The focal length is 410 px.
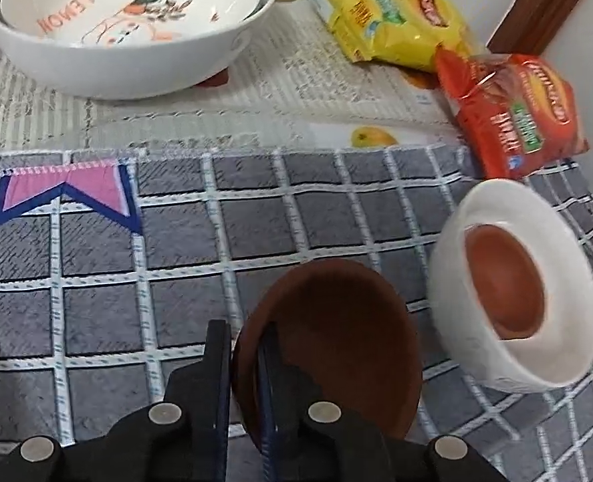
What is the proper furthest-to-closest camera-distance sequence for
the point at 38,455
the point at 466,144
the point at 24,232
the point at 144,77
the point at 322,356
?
1. the point at 466,144
2. the point at 144,77
3. the point at 24,232
4. the point at 322,356
5. the point at 38,455

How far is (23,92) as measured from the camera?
0.705 ft

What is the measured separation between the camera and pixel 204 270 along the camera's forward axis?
0.198 meters

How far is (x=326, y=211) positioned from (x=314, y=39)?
188 millimetres

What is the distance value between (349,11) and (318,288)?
28.1 cm

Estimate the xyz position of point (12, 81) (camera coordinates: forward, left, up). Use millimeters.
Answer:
(217, 191, 111)

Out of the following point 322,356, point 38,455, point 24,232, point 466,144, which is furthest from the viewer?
point 466,144

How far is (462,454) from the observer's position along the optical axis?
0.222 ft

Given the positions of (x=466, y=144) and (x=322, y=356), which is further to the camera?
(x=466, y=144)

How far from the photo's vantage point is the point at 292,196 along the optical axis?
230 millimetres

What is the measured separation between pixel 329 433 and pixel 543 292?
212 mm

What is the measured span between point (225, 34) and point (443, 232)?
153mm

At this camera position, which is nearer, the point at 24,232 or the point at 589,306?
the point at 24,232

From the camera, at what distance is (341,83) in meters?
0.310

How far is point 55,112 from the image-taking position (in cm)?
21.6

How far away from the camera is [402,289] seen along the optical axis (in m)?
0.232

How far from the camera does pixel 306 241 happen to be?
0.222 meters

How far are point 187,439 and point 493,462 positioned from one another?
20.3 cm

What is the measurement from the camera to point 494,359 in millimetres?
167

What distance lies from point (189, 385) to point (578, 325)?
9.12 inches

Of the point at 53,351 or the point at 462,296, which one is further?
the point at 462,296

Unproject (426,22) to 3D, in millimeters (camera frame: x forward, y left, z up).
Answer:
(332, -128, 200)

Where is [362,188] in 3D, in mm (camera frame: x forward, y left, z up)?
(250, -41, 32)
